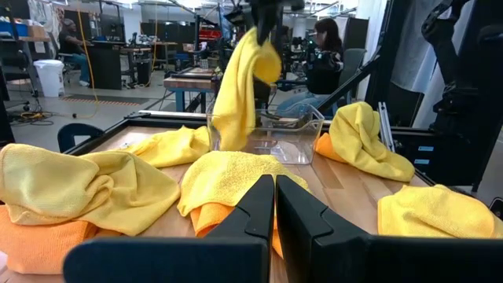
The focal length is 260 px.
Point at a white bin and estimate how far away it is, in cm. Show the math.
Pixel: (49, 78)
Endpoints: (48, 60), (48, 97)
Size in the image = 97 - 60 = 37 px
Physical size ≈ 53.8 cm
Distance from the camera = focal length · physical size / size in the image = 260 · 53.8 / 37 = 378.1 cm
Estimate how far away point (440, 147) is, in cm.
78.7
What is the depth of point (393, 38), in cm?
71.1
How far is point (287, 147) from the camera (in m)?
0.559
